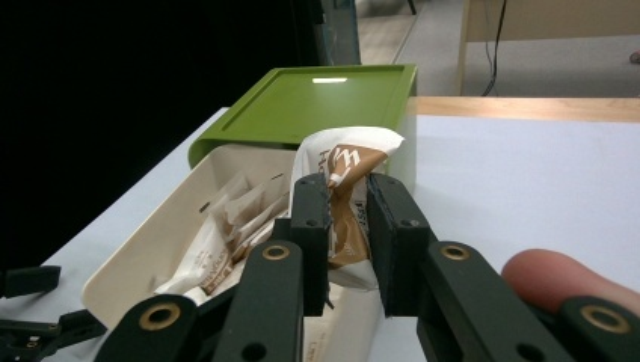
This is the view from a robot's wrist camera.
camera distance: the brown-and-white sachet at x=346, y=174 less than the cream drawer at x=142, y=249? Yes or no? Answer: Yes
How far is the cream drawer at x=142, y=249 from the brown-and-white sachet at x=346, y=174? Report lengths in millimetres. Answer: About 154 millimetres apart.
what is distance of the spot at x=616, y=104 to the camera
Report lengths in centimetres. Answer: Somewhere near 41.2 centimetres.
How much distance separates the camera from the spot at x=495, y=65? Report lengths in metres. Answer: It's roughly 1.777 metres from the lens.
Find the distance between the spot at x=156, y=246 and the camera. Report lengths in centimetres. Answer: The camera is 20.5 centimetres from the spot at x=156, y=246.
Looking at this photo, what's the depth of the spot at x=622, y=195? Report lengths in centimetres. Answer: It's roughly 28.6 centimetres from the lens.
